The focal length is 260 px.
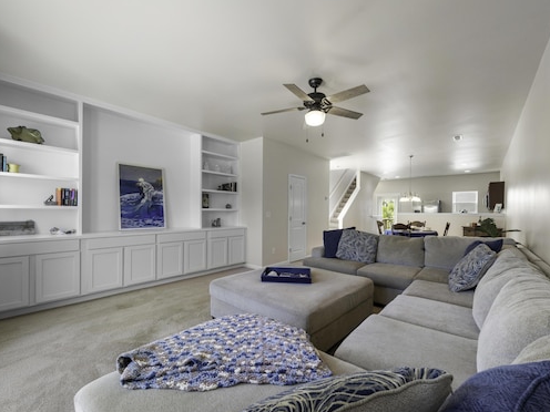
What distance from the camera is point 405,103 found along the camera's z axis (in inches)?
147

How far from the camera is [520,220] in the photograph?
384 centimetres

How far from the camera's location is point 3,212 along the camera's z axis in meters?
3.06

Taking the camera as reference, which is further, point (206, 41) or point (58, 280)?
point (58, 280)

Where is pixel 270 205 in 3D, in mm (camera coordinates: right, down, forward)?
(-109, 4, 5475)

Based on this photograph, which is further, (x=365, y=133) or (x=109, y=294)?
(x=365, y=133)

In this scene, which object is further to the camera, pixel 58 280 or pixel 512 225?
pixel 512 225

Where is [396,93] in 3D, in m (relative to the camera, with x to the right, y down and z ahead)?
(1.53, -1.41, 3.43)

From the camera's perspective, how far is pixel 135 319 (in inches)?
110

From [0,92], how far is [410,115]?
17.9 feet

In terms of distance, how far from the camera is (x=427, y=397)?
1.98 ft

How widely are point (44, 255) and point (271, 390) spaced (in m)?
3.27

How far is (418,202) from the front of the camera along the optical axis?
11.2m

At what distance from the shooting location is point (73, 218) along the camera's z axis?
358 cm

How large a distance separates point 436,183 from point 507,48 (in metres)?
9.55

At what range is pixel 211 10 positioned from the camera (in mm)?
2060

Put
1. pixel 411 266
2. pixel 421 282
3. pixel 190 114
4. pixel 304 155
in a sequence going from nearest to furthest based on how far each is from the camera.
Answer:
pixel 421 282 → pixel 411 266 → pixel 190 114 → pixel 304 155

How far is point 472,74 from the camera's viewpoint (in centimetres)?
298

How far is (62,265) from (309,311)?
3.04 meters

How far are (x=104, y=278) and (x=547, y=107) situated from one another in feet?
16.8

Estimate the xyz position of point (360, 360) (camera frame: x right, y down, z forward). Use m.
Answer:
(0.44, 0.81, 1.35)

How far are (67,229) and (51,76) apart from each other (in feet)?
6.15

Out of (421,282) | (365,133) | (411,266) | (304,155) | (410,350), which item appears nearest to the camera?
(410,350)
